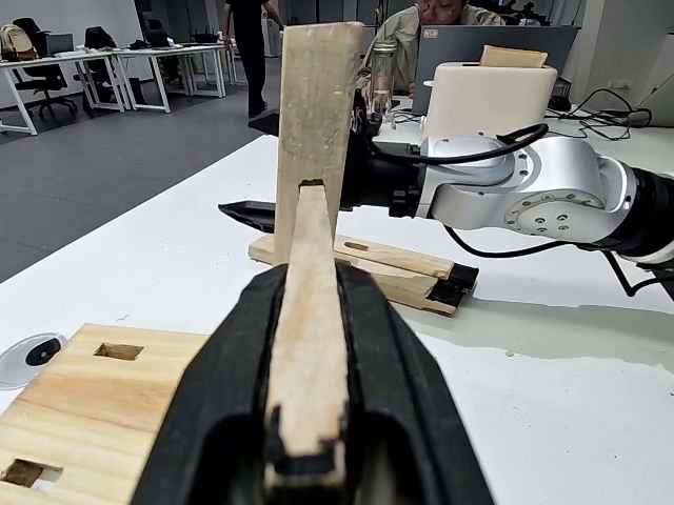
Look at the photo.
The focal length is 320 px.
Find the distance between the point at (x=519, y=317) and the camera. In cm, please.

I'd say 31.6 cm.

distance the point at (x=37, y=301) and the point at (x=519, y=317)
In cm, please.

Best guess: 50.7 cm.

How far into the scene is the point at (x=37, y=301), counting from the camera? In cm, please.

34.5 cm or so.

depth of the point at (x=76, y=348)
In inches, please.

Approximately 10.2 in.

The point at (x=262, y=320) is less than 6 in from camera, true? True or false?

true

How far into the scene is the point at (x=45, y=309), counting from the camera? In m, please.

The depth is 0.334 m.

